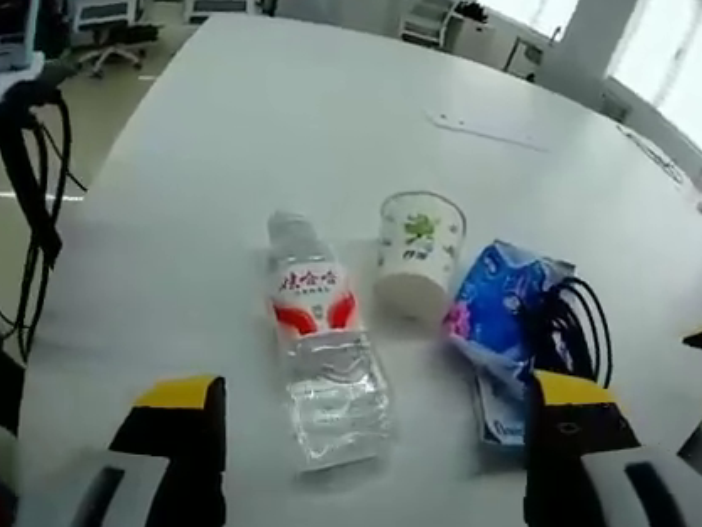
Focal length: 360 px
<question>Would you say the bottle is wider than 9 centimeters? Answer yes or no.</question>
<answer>no</answer>
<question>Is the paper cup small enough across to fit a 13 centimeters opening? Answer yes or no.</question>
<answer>yes</answer>
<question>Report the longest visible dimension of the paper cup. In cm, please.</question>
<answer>9.5 centimeters</answer>
